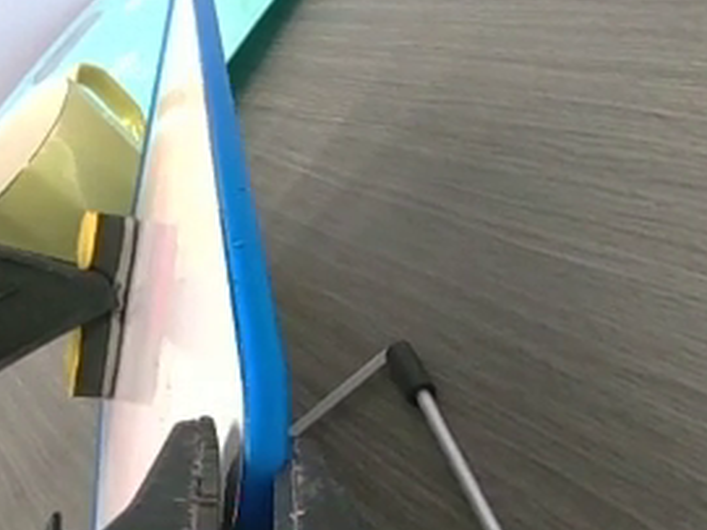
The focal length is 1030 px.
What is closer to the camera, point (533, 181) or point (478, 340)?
point (478, 340)

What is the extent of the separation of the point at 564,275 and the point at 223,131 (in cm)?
17.5

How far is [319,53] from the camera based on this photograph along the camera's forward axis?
1.850 feet

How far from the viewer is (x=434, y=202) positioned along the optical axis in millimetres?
415

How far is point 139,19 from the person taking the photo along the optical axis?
0.726m

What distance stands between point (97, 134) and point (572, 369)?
0.231 meters

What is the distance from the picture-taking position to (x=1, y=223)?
42.2 cm

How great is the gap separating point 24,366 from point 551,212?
34.3cm

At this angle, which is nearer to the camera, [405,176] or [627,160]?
[627,160]

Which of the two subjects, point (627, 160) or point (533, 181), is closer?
point (627, 160)

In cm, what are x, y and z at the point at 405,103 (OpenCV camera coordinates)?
(2.3, -7.3, 47.3)

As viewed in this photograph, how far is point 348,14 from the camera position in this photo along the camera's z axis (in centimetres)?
56.8

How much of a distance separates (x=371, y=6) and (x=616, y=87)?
205 mm

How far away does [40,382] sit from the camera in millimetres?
552

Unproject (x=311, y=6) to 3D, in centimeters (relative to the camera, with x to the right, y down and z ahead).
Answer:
(-2.5, -14.9, 60.4)

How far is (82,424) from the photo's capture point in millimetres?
494

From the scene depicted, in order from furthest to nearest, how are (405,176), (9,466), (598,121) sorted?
(9,466) > (405,176) > (598,121)

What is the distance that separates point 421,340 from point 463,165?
0.274 feet

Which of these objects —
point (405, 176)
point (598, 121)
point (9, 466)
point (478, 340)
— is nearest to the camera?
point (478, 340)

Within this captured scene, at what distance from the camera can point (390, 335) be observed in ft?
1.260

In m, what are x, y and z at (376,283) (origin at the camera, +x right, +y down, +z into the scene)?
(0.009, 0.008, 0.407)

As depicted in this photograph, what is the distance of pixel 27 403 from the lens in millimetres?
547

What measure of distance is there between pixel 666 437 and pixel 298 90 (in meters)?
0.328
